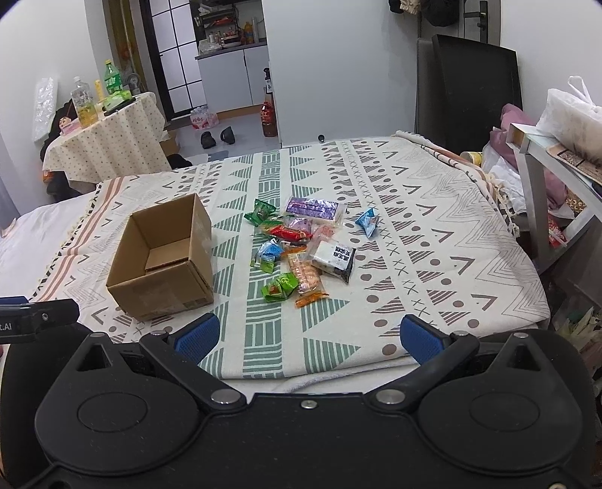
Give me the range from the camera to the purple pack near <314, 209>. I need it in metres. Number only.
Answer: 0.552
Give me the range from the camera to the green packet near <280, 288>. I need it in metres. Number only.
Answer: 0.410
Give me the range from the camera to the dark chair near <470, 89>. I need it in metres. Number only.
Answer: 0.665
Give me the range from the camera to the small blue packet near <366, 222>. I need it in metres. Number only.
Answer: 0.507
